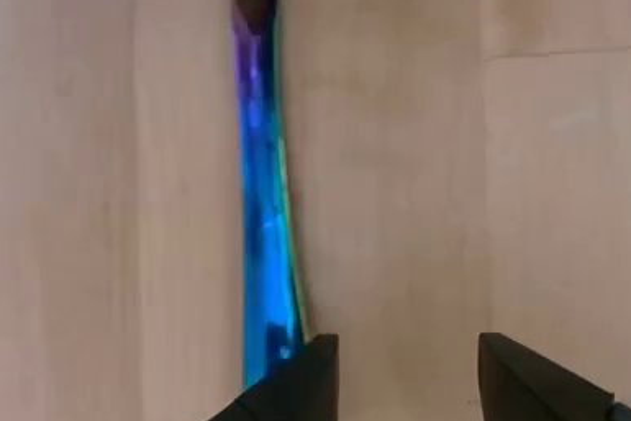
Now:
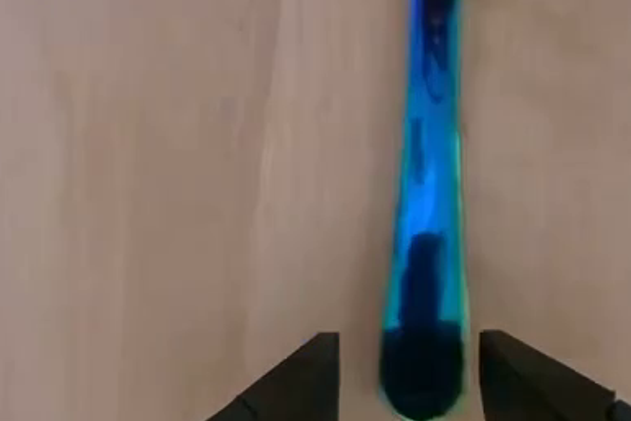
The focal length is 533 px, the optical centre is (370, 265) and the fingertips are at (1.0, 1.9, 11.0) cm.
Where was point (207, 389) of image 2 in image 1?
out of view
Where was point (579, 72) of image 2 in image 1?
[397, 133]
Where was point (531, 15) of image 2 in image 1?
[349, 88]
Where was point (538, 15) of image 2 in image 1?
[354, 87]
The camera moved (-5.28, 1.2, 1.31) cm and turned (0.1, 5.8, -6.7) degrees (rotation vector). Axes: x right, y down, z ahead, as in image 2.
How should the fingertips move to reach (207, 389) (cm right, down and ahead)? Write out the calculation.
In image 1: out of view, so can't triangulate
Depth ≈ 12.8 cm
Right of the camera = (x - centre x) * depth / focal length = (207 - 370) * 12.8 / 533 = -3.9 cm
Down from the camera = (y - centre y) * depth / focal length = (389 - 265) * 12.8 / 533 = 3.0 cm
Offset = (right, down, depth) - fingertips = (-3.9, 3.0, 12.8) - (1.0, 1.9, 11.0) = (-4.9, 1.1, 1.8) cm
If I closed now, would that point be between the fingertips? maybe
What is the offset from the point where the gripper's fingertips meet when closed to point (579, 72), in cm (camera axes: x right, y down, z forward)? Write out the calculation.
In image 1: (397, 133)
Lens distortion: small
Corrected for the turn = (397, 133) rotated by (-0.1, -5.8, 6.7) degrees = (358, 135)
Shift in x = 358 - 579 = -221 px
Pixels from centre = 358 - 370 = -12 px
Depth = (focal length * move right - pixels from centre * move ahead) / shift = (533 * (-5.28) - (-12) * 1.31) / (-221) = (-2814.24 - (-15.72)) / (-221) = -2798.52 / (-221) = 12.7 cm
Right of the camera = (x - centre x) * depth / focal length = (579 - 370) * 12.7 / 533 = 5.0 cm
Down from the camera = (y - centre y) * depth / focal length = (72 - 265) * 12.7 / 533 = -4.6 cm
Offset = (right, down, depth) - fingertips = (5.0, -4.6, 12.7) - (1.0, 1.9, 11.0) = (4.0, -6.5, 1.7) cm
If I closed now, would that point be between the fingertips? no
